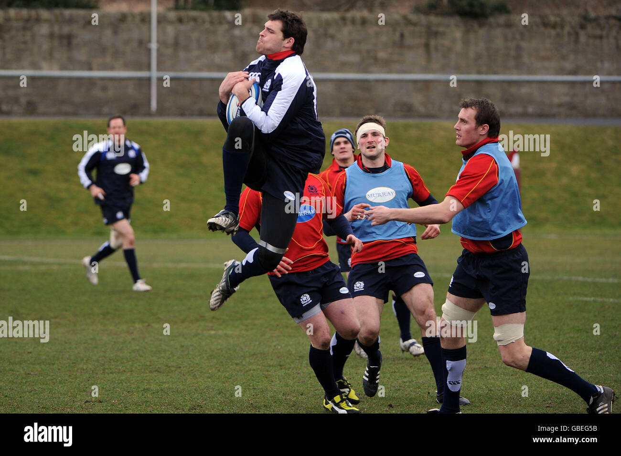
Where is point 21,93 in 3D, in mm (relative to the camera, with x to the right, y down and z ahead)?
(-11316, -5288, 57906)

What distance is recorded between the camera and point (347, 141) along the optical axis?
15.2 metres

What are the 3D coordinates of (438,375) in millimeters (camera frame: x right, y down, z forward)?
(1021, 1182, 11812)

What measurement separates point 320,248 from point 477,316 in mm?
8193

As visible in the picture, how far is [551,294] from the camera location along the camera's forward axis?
863 inches

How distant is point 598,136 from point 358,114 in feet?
35.9

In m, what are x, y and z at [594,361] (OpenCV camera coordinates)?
(2.65, 1.25, 13.79)

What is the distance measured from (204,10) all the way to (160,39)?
4.37m

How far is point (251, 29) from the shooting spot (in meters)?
61.0

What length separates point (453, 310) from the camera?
34.6 ft

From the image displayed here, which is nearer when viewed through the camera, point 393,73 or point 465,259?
point 465,259

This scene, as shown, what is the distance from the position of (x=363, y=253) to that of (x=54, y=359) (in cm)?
350

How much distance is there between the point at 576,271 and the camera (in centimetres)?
2708

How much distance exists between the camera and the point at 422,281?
12.4m

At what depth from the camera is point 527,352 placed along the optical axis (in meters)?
9.95

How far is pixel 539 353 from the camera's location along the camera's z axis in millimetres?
10000

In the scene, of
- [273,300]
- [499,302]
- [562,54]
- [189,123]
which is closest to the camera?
[499,302]

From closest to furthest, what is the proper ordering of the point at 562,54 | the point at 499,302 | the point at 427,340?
the point at 499,302 → the point at 427,340 → the point at 562,54

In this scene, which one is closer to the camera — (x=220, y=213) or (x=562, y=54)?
(x=220, y=213)

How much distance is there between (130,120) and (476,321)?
121 ft

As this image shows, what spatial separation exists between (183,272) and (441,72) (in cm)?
3716

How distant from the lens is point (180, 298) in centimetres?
2205

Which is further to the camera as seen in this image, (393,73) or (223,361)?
(393,73)
